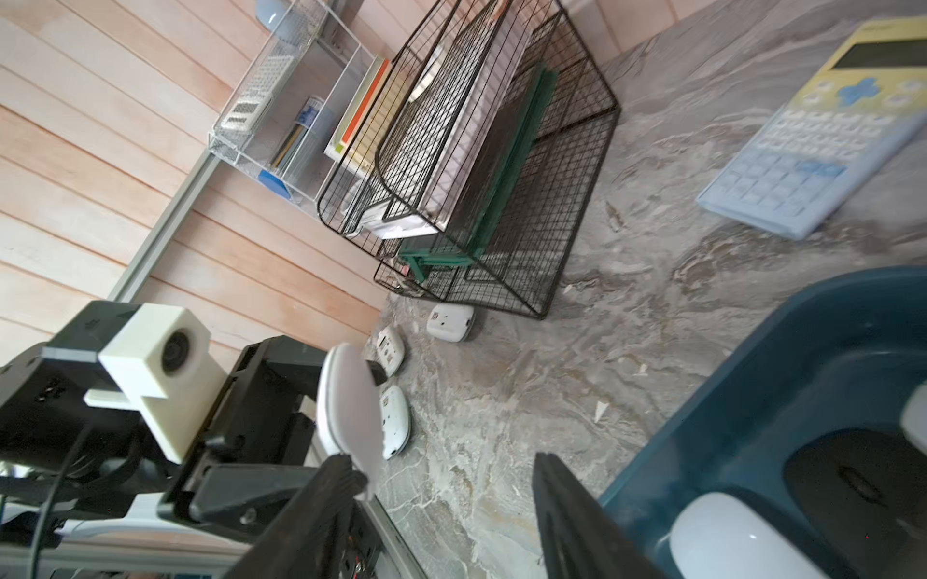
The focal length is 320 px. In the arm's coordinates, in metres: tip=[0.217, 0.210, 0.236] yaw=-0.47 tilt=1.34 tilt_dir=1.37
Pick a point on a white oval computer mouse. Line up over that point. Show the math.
White oval computer mouse: pixel (725, 544)
Going straight down, the gripper lands at: (701, 546)
Offset right in the image ≈ 0.012 m
Offset up in the image ≈ 0.001 m
Image right, in the arm's axes = (cos(yaw), sin(yaw)) = (cos(-0.47), sin(-0.47)) = (0.892, -0.453)
Image up, in the arm's axes = (-sin(yaw), cos(yaw)) = (0.453, 0.892)
Move = offset right × image right + offset up × image up = 0.012 × (0.892, -0.453) + 0.001 × (0.453, 0.892) = (0.011, -0.005) m
New position = tip + move = (0.217, 0.210) + (0.011, -0.005) = (0.228, 0.205) m
Distance to move = √(0.011² + (-0.005)²) = 0.012 m
Lined up already (within 0.02 m)? 0.012 < 0.02, so yes
